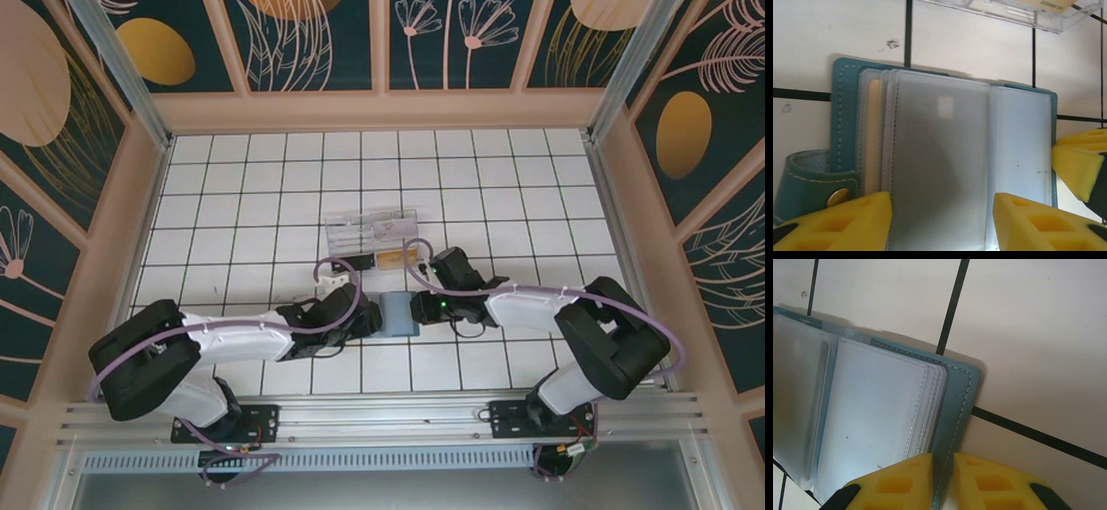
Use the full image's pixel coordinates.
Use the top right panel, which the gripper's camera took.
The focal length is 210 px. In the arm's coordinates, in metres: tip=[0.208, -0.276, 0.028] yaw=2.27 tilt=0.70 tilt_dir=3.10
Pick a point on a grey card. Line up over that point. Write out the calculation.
Grey card: pixel (940, 157)
Where the gripper would land: (932, 196)
Offset right in the picture ≈ 0.003 m
Offset up in the picture ≈ 0.019 m
Picture right, in the arm's axes = (cos(yaw), sin(yaw)) = (cos(2.27), sin(2.27)) = (-0.644, 0.765)
Picture up, in the arm's axes = (-sin(yaw), cos(yaw)) = (-0.765, -0.644)
Move = offset right · picture right + offset up · picture up = 0.003 · (-0.644, 0.765) + 0.019 · (-0.765, -0.644) = (-0.016, -0.010) m
Goal = tip + move = (0.208, -0.276) + (-0.016, -0.010) = (0.192, -0.286) m
Distance to move = √((-0.016)² + (-0.010)²) = 0.019 m
Lined up before moving (within 0.02 m)? 0.019 < 0.02, so yes
